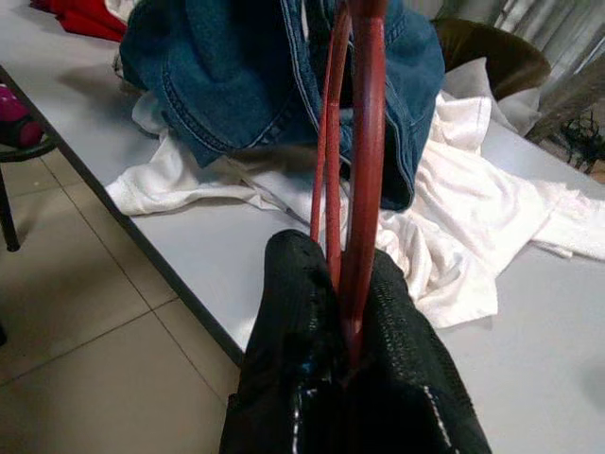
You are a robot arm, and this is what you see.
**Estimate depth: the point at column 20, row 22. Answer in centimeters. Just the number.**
43.4

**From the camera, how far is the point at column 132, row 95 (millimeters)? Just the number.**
389

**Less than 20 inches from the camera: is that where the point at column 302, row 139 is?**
Yes.

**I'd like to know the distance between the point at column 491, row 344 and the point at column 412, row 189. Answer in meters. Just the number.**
0.139

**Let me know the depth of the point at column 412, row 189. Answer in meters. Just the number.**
0.337

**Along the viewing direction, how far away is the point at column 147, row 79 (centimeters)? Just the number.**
26.1

